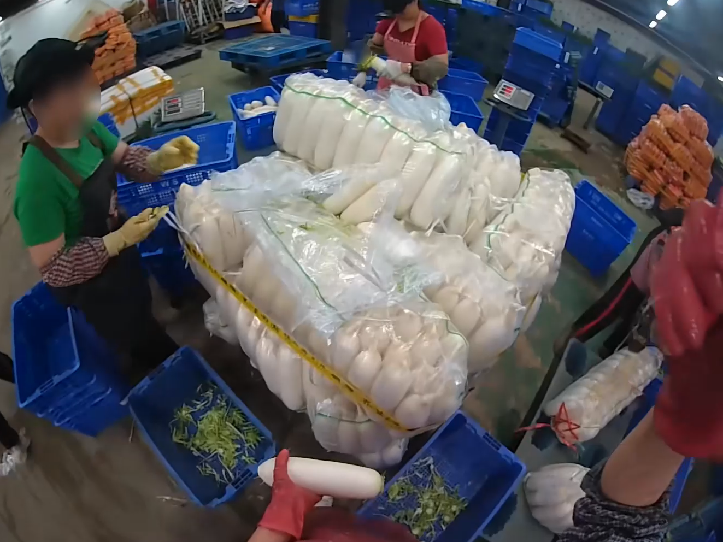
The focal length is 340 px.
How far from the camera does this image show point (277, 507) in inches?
17.05

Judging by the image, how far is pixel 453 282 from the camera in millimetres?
816

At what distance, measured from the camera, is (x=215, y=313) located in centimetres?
123.1

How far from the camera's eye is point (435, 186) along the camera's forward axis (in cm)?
91.6

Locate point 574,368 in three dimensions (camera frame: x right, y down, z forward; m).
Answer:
(1.200, 0.531, 1.550)

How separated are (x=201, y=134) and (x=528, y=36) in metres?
2.56

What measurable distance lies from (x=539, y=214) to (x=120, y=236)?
1331mm

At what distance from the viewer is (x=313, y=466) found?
21.84 inches

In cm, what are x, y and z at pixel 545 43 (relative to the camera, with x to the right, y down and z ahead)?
(151.1, -189.8, 197.6)

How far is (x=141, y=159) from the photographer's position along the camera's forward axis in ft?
2.68

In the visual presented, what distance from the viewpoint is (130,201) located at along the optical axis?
4.269 feet

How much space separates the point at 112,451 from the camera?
3.666ft

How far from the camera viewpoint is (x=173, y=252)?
1455 millimetres

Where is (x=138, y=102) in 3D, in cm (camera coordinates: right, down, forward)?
(-231.9, -181.1, 261.5)

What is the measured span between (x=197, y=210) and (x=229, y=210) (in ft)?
0.37

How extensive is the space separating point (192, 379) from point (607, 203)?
10.950ft

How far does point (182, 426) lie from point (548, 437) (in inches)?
69.41

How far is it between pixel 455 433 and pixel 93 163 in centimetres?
165.9
